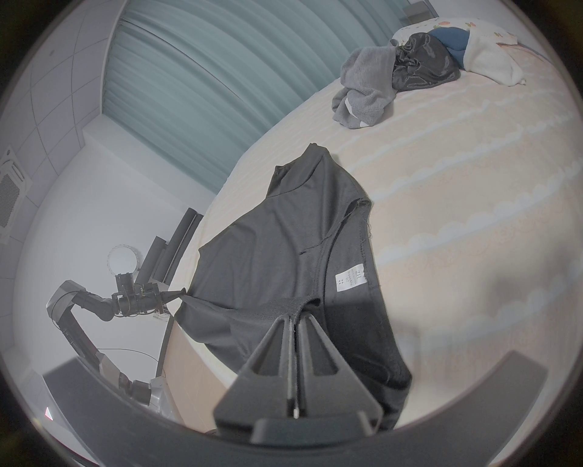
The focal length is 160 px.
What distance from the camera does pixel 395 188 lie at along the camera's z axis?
0.158 meters

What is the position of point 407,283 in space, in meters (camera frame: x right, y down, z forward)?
(0.097, 0.041, 0.109)

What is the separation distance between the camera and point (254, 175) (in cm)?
59.6

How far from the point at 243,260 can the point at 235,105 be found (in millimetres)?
1564

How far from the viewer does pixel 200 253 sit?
0.567 m

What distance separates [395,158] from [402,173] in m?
0.033

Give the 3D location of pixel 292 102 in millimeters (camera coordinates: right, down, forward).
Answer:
(17, -1125, 1116)

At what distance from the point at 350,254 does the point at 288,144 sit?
49.7cm

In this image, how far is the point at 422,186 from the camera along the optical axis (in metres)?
0.134

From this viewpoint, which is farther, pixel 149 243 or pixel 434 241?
pixel 149 243

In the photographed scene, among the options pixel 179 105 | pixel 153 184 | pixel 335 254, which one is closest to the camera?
pixel 335 254

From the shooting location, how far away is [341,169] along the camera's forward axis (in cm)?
22.6

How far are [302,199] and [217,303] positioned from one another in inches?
10.70

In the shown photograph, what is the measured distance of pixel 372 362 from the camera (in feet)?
0.306

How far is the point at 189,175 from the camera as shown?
7.053 ft

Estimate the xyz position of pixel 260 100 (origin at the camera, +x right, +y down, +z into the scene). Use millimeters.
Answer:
(-263, -1170, 1119)

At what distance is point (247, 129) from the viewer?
1.394m

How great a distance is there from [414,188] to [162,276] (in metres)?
2.607

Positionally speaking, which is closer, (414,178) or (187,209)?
(414,178)

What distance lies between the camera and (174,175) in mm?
2006

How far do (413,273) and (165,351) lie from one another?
310.1 cm

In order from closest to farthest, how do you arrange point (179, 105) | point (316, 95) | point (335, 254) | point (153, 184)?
point (335, 254) → point (316, 95) → point (179, 105) → point (153, 184)

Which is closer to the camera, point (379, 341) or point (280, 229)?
point (379, 341)
